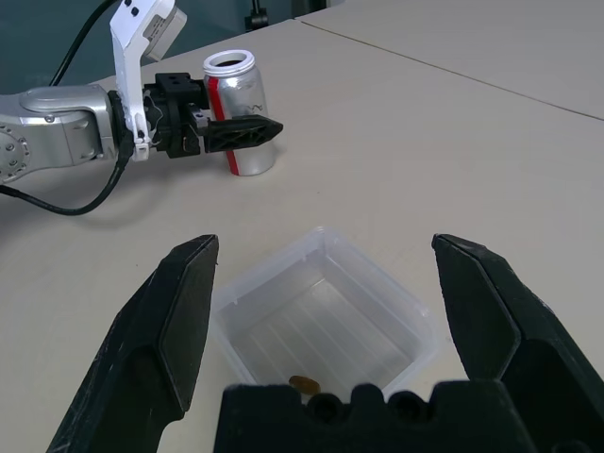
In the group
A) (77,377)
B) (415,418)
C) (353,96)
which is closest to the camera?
(415,418)

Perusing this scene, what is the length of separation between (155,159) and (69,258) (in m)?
0.179

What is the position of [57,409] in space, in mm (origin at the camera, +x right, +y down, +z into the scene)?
(-151, 116, 233)

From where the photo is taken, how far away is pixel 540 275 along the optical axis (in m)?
0.274

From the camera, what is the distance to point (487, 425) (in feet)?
0.181

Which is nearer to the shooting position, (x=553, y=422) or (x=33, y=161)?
(x=553, y=422)

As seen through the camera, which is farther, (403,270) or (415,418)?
(403,270)

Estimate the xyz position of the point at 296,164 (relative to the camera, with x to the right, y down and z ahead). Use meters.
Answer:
(0.001, -0.071, 0.431)

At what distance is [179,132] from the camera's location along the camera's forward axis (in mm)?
328

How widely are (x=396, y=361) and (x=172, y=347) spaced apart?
0.188 meters

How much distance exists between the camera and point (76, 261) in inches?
13.59

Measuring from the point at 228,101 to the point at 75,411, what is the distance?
316 mm

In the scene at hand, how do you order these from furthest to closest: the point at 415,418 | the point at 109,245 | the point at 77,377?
the point at 109,245 → the point at 77,377 → the point at 415,418

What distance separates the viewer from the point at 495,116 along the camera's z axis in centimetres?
45.8

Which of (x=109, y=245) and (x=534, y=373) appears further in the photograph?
(x=109, y=245)

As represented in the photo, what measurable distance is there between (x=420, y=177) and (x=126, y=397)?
360 millimetres

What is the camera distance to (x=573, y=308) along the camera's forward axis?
0.817 feet

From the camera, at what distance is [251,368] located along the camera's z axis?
24.1cm

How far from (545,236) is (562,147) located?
152 millimetres

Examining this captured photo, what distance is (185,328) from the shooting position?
90 millimetres

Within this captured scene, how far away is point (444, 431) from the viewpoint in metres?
0.055

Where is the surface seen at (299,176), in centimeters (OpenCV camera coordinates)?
(0.4, -5.4, 41.1)

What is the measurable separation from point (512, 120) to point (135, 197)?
45.7cm
